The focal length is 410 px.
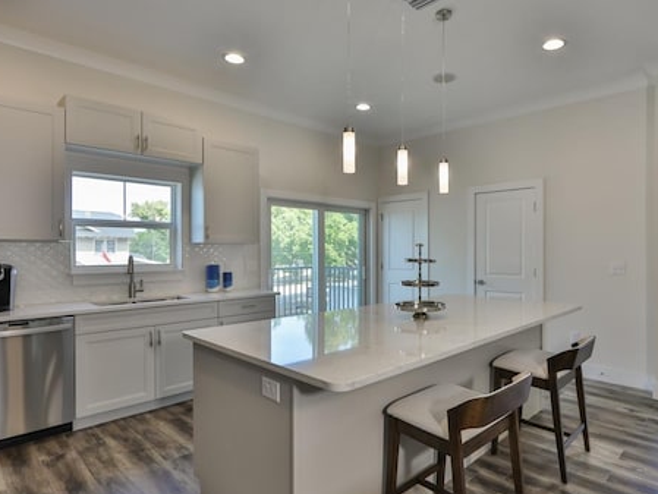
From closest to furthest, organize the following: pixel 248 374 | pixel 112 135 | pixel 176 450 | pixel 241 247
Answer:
1. pixel 248 374
2. pixel 176 450
3. pixel 112 135
4. pixel 241 247

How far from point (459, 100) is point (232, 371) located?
143 inches

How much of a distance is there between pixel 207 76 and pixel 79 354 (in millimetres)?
2545

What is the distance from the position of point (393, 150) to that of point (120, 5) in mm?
3728

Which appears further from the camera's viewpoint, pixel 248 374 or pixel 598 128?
pixel 598 128

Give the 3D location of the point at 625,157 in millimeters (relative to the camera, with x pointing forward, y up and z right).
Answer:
(3576, 852, 2814)

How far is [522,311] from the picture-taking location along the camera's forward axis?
264 cm

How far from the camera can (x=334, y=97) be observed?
4321 millimetres

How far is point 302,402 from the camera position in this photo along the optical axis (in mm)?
1633

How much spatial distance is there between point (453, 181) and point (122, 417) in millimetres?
4156

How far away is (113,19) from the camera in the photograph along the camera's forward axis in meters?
3.01

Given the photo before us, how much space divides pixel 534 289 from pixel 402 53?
2.78 m

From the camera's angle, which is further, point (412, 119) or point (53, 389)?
point (412, 119)

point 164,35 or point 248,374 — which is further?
point 164,35

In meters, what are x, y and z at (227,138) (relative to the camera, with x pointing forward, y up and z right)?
(4.47, 1.15, -1.04)

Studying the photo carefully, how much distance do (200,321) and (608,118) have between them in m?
4.29

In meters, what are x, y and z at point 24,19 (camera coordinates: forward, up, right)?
(3.10, 1.58, -2.08)

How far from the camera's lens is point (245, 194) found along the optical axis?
4.31m

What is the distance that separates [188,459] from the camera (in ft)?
9.05

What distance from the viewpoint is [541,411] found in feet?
10.3

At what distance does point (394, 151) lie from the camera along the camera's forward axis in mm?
5762

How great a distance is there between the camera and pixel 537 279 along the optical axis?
13.8 feet

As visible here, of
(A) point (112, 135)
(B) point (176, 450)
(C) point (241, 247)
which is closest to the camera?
(B) point (176, 450)
